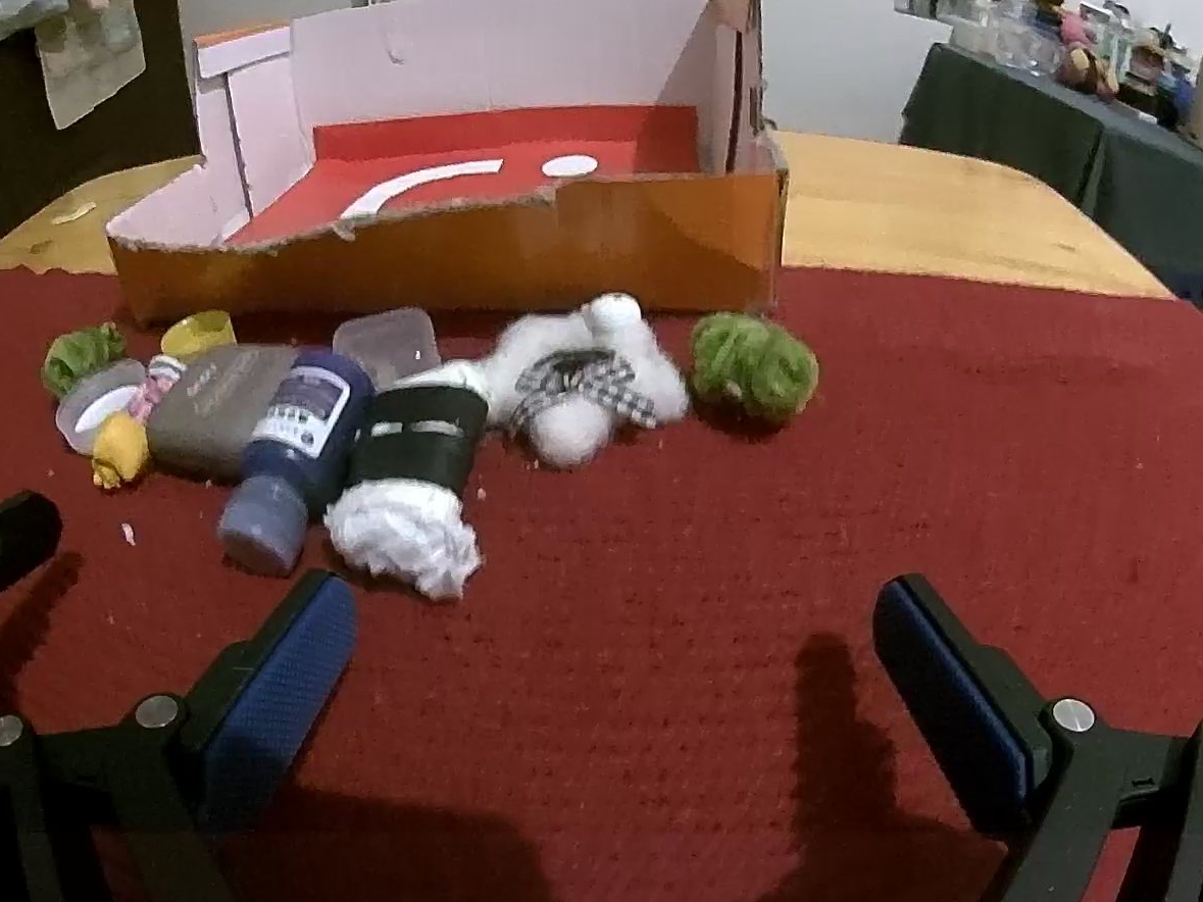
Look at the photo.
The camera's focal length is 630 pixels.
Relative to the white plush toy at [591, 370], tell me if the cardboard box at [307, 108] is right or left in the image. left
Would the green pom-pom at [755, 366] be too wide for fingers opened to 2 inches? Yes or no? no
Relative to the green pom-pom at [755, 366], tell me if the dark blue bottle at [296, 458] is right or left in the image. left
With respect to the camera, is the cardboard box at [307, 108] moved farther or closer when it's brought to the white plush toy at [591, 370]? closer
